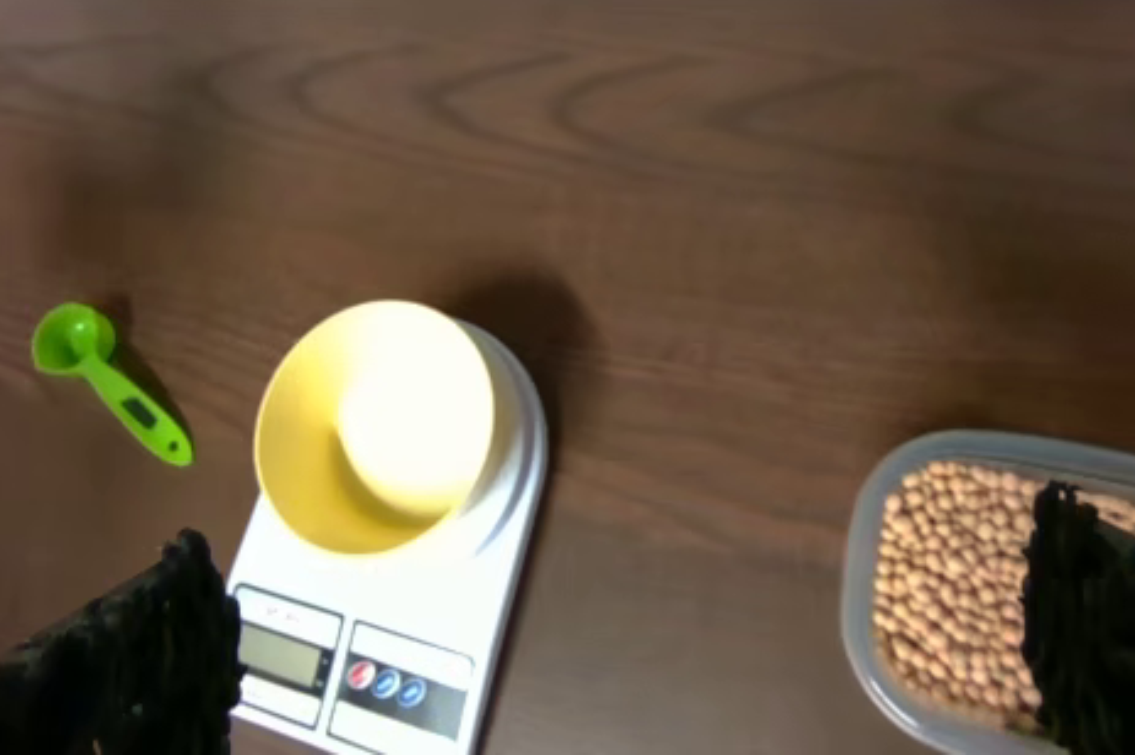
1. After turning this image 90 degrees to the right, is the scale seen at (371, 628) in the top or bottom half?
Top.
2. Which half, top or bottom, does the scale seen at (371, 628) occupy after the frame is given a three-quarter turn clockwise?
Bottom.
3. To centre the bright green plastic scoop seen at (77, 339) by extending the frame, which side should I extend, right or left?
Left.
